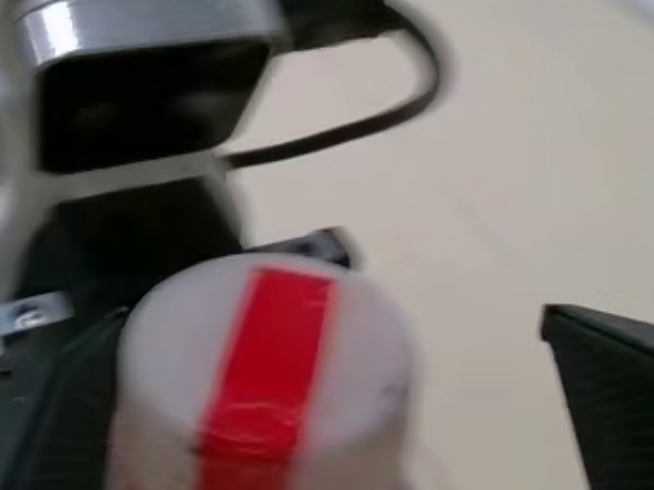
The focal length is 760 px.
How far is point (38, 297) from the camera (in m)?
0.15
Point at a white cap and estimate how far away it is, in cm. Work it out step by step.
Location: (261, 432)
Edge pixels: (120, 391), (406, 416)
Span in pixels = √((406 − 120)² + (416 − 391)²) = 287 px
Physical span ≈ 3.4 cm
Distance = focal length × physical span ÷ span in pixels = 760 × 3.4 ÷ 287 = 9.0 cm
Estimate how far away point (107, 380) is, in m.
0.10
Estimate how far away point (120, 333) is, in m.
0.10
